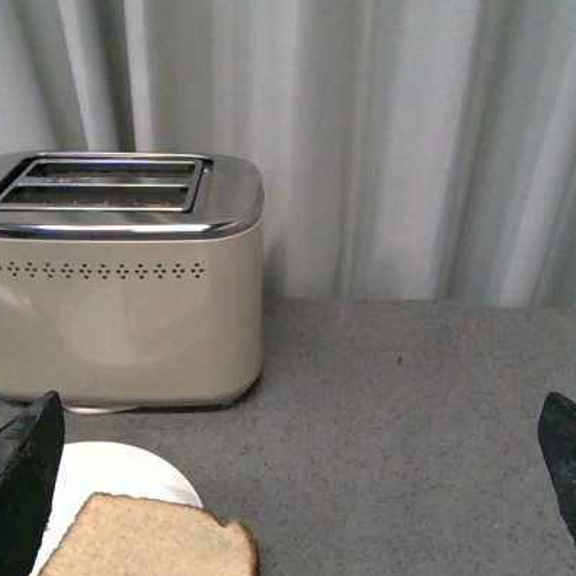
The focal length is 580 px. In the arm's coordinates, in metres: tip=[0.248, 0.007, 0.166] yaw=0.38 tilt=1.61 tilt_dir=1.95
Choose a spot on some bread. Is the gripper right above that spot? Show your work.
Bread: pixel (147, 562)
Spot straight below the gripper: below the image
Gap right in the image ~ -0.074 m
Gap up in the image ~ 0.154 m
Image right, in the arm's axes = (cos(yaw), sin(yaw)) = (cos(0.38), sin(0.38)) = (0.929, 0.371)
Image up, in the arm's axes = (-sin(yaw), cos(yaw)) = (-0.371, 0.929)
Move = gap right * image right + gap up * image up = -0.074 * (0.929, 0.371) + 0.154 * (-0.371, 0.929) = (-0.126, 0.116) m
Target = tip + move = (0.248, 0.007) + (-0.126, 0.116) = (0.122, 0.123) m
Distance to move = sqrt((-0.126)**2 + 0.116**2) = 0.171 m
Lined up (within 0.02 m)? 0.171 >= 0.02, so no
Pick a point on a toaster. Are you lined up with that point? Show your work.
Toaster: pixel (104, 287)
Spot straight below the gripper: below the image
Gap right in the image ~ -0.115 m
Gap up in the image ~ 0.292 m
Image right, in the arm's axes = (cos(yaw), sin(yaw)) = (cos(0.38), sin(0.38)) = (0.929, 0.371)
Image up, in the arm's axes = (-sin(yaw), cos(yaw)) = (-0.371, 0.929)
Move = gap right * image right + gap up * image up = -0.115 * (0.929, 0.371) + 0.292 * (-0.371, 0.929) = (-0.215, 0.229) m
Target = tip + move = (0.248, 0.007) + (-0.215, 0.229) = (0.033, 0.236) m
Distance to move = sqrt((-0.215)**2 + 0.229**2) = 0.314 m
Lined up (within 0.02 m)? 0.314 >= 0.02, so no
